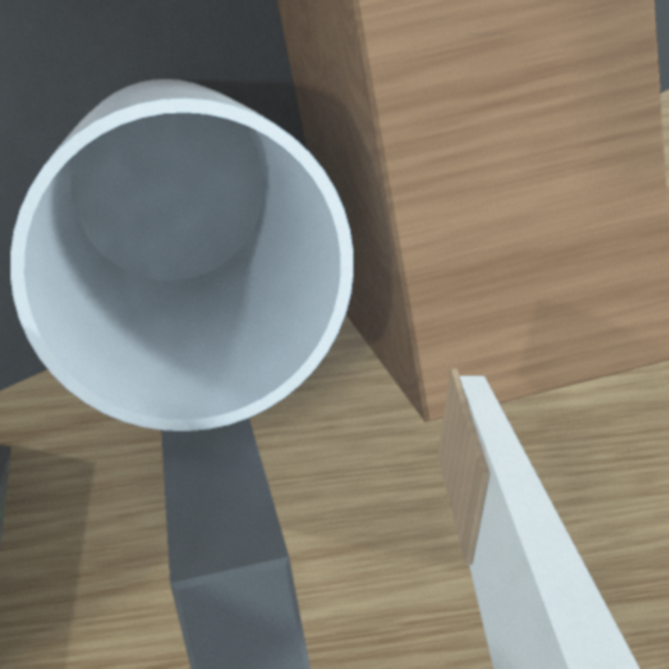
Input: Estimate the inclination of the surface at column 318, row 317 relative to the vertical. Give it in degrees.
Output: 0°.
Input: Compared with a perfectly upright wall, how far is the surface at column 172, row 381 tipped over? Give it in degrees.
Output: 0°.
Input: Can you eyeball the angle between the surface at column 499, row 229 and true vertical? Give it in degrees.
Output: 90°.
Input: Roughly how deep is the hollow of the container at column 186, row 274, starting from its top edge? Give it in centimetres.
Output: 9 centimetres.
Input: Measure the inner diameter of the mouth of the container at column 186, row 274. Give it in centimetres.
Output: 5 centimetres.
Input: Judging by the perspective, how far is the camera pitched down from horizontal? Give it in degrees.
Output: 68°.
